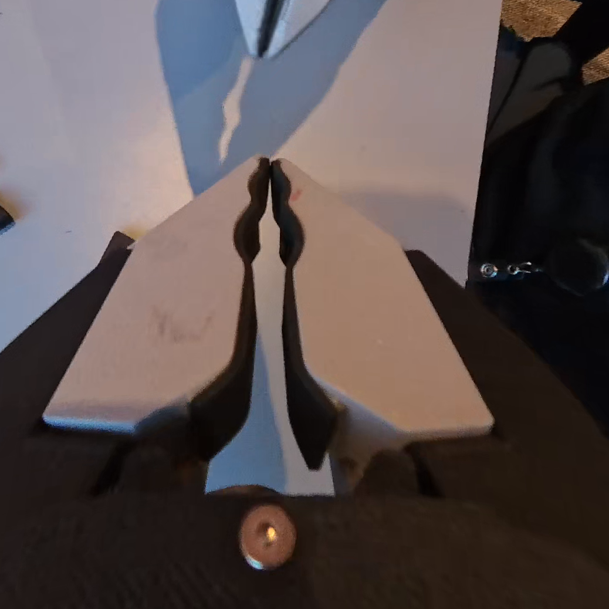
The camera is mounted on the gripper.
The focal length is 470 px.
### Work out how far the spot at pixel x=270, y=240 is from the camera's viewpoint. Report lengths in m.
0.212 m

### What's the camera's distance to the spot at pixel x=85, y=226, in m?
0.188 m

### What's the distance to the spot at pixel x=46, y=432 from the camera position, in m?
0.067 m

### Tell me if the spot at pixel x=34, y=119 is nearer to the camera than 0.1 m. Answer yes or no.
No

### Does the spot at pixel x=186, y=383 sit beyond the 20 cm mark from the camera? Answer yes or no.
No

